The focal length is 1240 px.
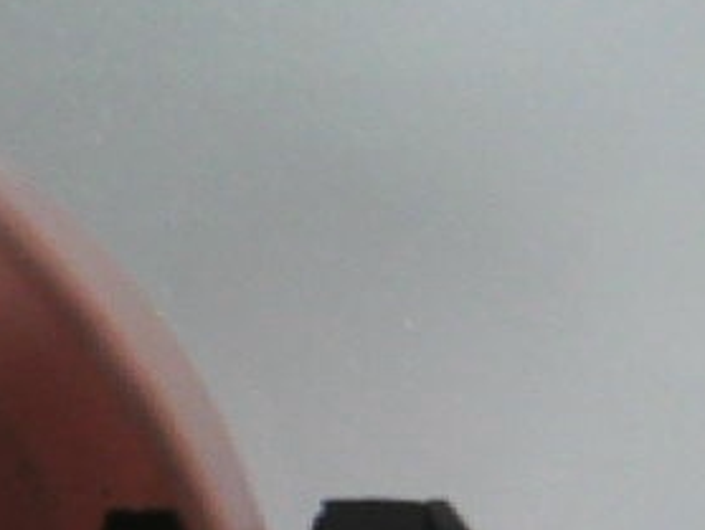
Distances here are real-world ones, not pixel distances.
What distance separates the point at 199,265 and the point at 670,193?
0.353ft

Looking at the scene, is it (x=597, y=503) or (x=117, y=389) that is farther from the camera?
(x=597, y=503)

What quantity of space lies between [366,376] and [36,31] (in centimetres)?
11.1

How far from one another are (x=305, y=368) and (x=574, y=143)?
0.263ft

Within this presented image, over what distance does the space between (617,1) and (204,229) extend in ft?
0.358

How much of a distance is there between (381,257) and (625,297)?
0.055 metres

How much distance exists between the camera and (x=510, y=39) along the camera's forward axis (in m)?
0.290

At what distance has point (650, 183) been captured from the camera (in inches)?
11.29

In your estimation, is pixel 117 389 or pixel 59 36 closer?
pixel 117 389

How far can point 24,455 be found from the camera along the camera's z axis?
0.485 ft

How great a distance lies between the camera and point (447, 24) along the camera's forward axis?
29.0 centimetres

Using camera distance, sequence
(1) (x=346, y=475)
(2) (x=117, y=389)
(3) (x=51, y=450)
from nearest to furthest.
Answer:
(3) (x=51, y=450) → (2) (x=117, y=389) → (1) (x=346, y=475)

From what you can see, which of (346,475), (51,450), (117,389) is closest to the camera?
(51,450)

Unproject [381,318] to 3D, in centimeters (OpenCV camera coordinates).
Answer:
(0.6, 1.2, 27.9)

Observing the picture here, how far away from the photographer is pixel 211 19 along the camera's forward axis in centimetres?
28.9

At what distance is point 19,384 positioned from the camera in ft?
0.478

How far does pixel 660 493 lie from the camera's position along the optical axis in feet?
0.911

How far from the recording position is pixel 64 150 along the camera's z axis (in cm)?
28.3

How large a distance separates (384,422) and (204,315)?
46mm

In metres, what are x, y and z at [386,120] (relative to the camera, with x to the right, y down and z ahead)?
(0.008, -0.033, 0.286)

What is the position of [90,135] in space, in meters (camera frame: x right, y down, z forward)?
(-0.061, -0.030, 0.283)

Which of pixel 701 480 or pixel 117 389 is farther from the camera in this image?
pixel 701 480

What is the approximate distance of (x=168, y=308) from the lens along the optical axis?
10.87 inches
